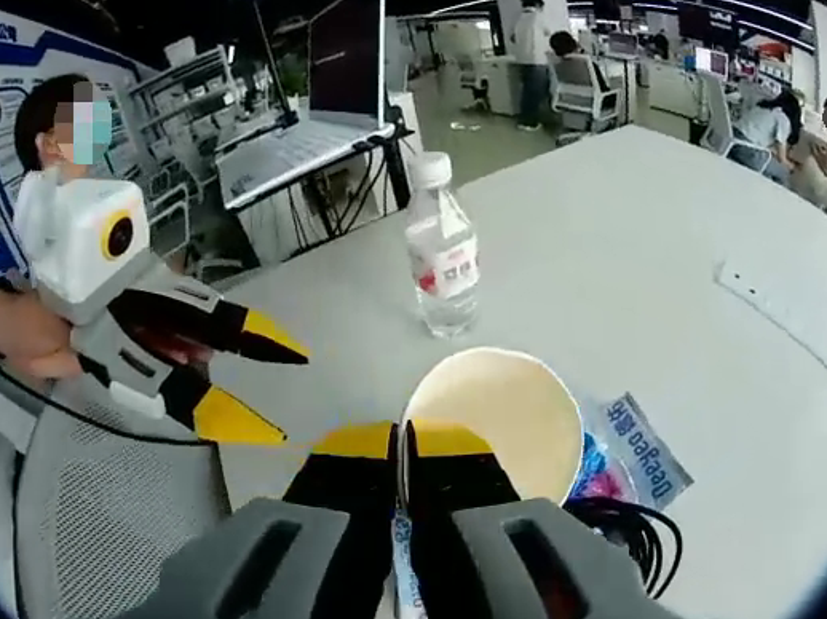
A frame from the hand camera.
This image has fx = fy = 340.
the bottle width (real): 5cm.
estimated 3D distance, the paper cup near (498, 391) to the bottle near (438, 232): 15cm.
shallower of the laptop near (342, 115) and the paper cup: The paper cup.
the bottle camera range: 25cm.
